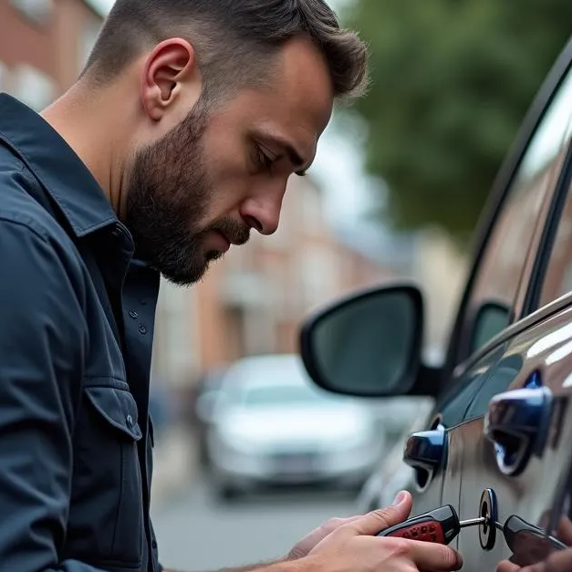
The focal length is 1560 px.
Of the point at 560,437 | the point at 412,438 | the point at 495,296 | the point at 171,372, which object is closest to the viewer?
the point at 560,437

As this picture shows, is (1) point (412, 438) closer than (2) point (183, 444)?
Yes

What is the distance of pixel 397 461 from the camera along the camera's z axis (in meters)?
3.08

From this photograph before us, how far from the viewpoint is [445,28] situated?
2337 cm

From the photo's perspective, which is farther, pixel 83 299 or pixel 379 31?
pixel 379 31

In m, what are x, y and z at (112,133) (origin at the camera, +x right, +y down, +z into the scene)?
(-0.21, -0.18, 1.89)

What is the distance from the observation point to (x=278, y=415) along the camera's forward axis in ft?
55.0

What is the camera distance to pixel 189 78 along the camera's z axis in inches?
73.8

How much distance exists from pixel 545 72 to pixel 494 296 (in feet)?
68.9

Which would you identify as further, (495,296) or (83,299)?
(495,296)

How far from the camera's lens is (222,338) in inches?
1917

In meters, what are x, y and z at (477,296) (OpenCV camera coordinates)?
(0.39, 0.02, 3.13)

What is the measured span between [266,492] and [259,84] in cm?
1475

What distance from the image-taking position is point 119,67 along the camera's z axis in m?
1.92

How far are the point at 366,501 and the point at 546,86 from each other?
44.2 inches

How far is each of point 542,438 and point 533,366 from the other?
0.65 ft

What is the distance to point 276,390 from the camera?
17374mm

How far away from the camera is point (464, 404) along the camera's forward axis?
2.12 meters

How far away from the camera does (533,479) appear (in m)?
1.49

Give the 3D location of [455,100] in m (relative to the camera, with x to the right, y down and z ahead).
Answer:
(2.54, -2.77, 23.41)

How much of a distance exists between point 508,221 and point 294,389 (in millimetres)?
14404

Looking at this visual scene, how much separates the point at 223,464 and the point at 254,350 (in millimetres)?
37967

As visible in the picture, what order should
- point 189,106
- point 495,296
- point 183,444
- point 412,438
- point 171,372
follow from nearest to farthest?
point 189,106
point 412,438
point 495,296
point 183,444
point 171,372
